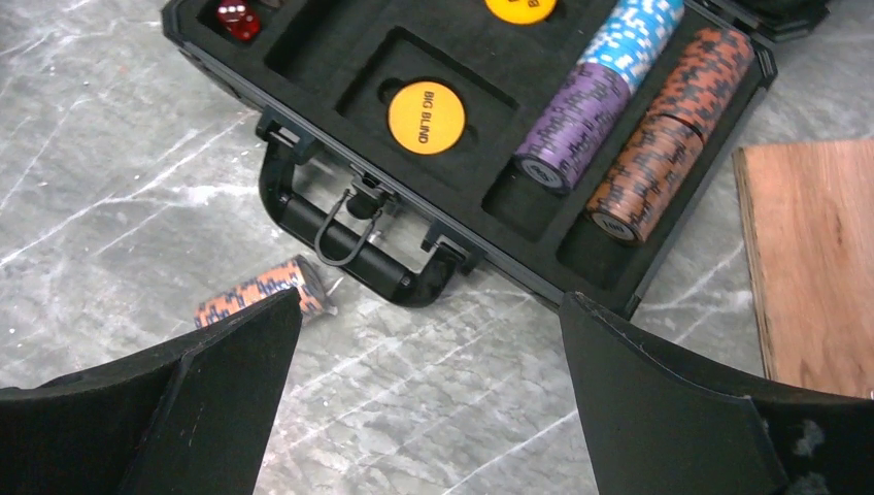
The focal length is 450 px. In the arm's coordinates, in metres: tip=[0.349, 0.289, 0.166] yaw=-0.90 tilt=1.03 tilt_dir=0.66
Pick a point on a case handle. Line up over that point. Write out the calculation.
Case handle: pixel (410, 289)
Spot straight below the gripper: (433, 309)
Error right in the image ~ -0.014 m
Error up in the image ~ 0.011 m
Image right, in the arm's axes = (cos(yaw), sin(yaw)) = (cos(-0.90), sin(-0.90)) = (0.622, -0.783)
Image up, in the arm's axes = (-sin(yaw), cos(yaw)) = (0.783, 0.622)
Move = error right * image right + error up * image up = -0.014 * (0.622, -0.783) + 0.011 * (0.783, 0.622) = (0.000, 0.018) m
New position = tip + move = (0.349, 0.289) + (0.000, 0.018) = (0.349, 0.307) m
Length of the move = sqrt(0.000**2 + 0.018**2) = 0.018 m
Lined up before the move (within 0.02 m)? 0.018 < 0.02, so yes
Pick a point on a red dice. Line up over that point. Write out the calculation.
Red dice: pixel (246, 23)
Spot straight below the gripper: (433, 309)
Error right in the image ~ -0.119 m
Error up in the image ~ 0.178 m
Image right, in the arm's axes = (cos(yaw), sin(yaw)) = (cos(-0.90), sin(-0.90)) = (0.622, -0.783)
Image up, in the arm's axes = (-sin(yaw), cos(yaw)) = (0.783, 0.622)
Move = error right * image right + error up * image up = -0.119 * (0.622, -0.783) + 0.178 * (0.783, 0.622) = (0.065, 0.204) m
New position = tip + move = (0.349, 0.289) + (0.065, 0.204) = (0.414, 0.493) m
Length of the move = sqrt(0.065**2 + 0.204**2) = 0.214 m
Lined up before the move (within 0.02 m)? 0.214 >= 0.02, so no
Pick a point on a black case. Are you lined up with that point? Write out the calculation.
Black case: pixel (338, 51)
Spot straight below the gripper: (433, 309)
Error right in the image ~ -0.062 m
Error up in the image ~ 0.164 m
Image right, in the arm's axes = (cos(yaw), sin(yaw)) = (cos(-0.90), sin(-0.90)) = (0.622, -0.783)
Image up, in the arm's axes = (-sin(yaw), cos(yaw)) = (0.783, 0.622)
Move = error right * image right + error up * image up = -0.062 * (0.622, -0.783) + 0.164 * (0.783, 0.622) = (0.090, 0.151) m
New position = tip + move = (0.349, 0.289) + (0.090, 0.151) = (0.439, 0.440) m
Length of the move = sqrt(0.090**2 + 0.151**2) = 0.176 m
Lined up (within 0.02 m)? 0.176 >= 0.02, so no
